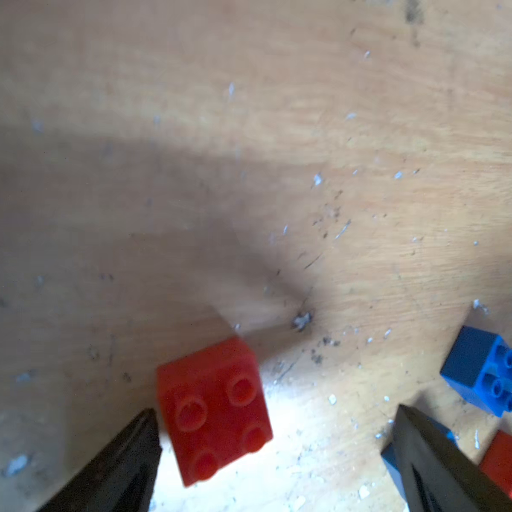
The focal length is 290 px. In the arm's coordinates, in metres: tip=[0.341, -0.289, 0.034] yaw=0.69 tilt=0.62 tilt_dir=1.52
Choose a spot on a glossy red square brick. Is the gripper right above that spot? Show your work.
Glossy red square brick: at (214, 410)
Where the gripper would land: (271, 421)
Gap right in the image ≈ -0.019 m
Gap up in the image ≈ 0.008 m
Image right, in the arm's axes = (cos(yaw), sin(yaw)) = (cos(0.69), sin(0.69)) = (0.771, 0.637)
Image up, in the arm's axes = (-sin(yaw), cos(yaw)) = (-0.637, 0.771)
Move = gap right × image right + gap up × image up = -0.019 × (0.771, 0.637) + 0.008 × (-0.637, 0.771) = (-0.020, -0.006) m
New position = tip + move = (0.341, -0.289) + (-0.020, -0.006) = (0.321, -0.295) m
Distance to move = √((-0.020)² + (-0.006)²) = 0.021 m
Lined up (within 0.02 m)? 0.021 ≥ 0.02, so no
